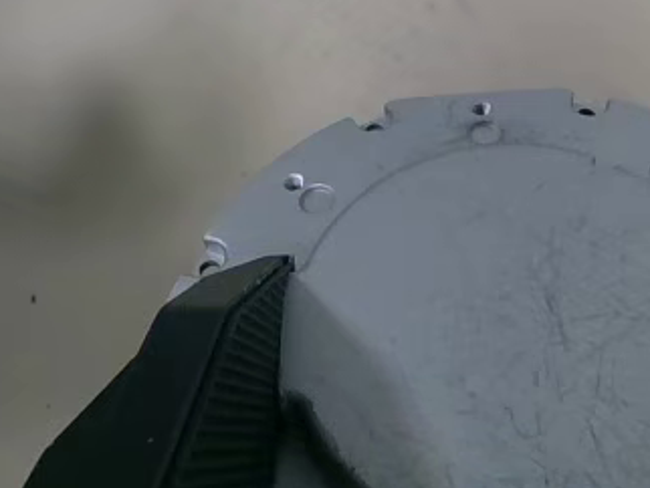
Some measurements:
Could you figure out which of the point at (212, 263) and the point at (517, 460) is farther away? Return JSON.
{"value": "point at (212, 263)"}
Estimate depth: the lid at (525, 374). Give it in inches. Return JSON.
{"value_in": 3.4}
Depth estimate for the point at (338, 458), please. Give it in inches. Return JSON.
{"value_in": 3.4}
